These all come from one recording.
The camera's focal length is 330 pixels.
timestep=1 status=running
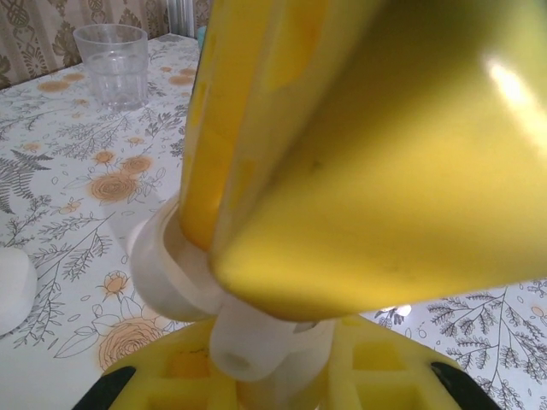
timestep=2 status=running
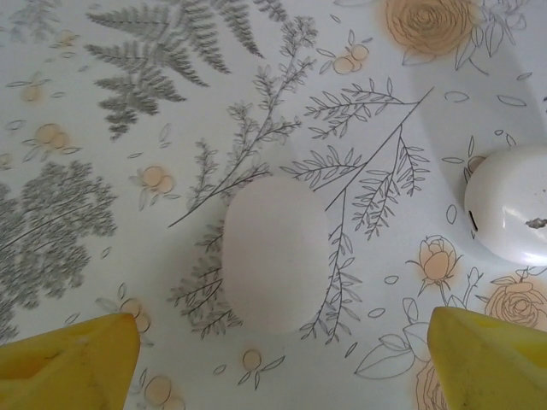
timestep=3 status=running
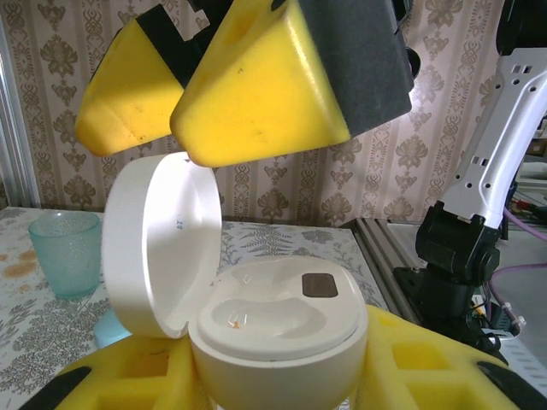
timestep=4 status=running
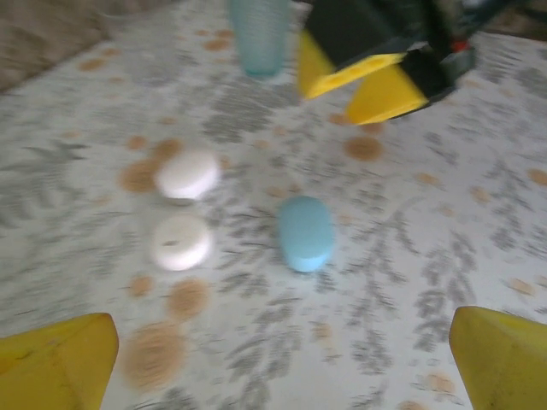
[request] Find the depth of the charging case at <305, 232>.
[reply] 24.1 centimeters
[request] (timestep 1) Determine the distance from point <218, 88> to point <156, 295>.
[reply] 4.0 centimeters
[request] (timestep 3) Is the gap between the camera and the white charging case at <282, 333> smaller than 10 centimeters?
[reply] Yes
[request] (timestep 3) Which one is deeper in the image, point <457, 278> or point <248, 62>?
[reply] Point <457, 278>
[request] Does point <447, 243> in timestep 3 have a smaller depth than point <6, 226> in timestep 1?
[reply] No
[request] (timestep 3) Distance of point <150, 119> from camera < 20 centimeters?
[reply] Yes
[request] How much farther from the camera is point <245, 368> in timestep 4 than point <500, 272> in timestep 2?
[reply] 6.5 centimeters
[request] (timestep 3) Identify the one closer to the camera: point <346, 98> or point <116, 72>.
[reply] Point <346, 98>
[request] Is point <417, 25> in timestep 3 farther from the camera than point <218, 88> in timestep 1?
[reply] Yes
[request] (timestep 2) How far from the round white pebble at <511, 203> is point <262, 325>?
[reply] 10.5 centimeters
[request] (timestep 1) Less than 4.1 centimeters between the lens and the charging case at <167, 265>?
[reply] No
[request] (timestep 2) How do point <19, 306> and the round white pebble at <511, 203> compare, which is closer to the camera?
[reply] The round white pebble at <511, 203>
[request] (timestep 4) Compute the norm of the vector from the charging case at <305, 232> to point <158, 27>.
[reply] 31.3 centimeters
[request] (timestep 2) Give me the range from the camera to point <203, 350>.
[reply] 14.5 centimeters
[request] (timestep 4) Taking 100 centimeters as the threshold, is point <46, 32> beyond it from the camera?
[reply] No
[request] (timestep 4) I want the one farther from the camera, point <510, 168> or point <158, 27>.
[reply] Point <158, 27>
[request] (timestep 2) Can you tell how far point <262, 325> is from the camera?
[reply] 12.2 centimeters
